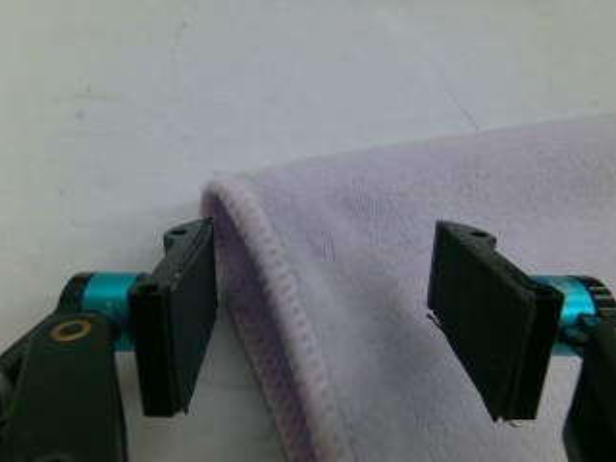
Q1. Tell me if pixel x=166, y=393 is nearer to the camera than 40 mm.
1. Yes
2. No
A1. 2

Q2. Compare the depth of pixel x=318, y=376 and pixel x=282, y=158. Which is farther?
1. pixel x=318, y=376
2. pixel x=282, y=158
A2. 2

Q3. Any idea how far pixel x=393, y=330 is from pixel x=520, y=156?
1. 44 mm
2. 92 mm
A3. 2

